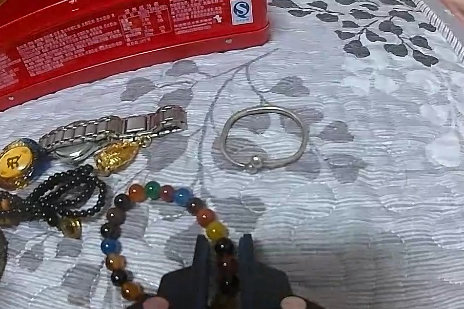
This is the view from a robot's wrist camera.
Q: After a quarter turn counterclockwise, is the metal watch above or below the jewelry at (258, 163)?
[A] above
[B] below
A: B
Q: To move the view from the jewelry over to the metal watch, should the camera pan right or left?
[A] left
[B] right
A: A
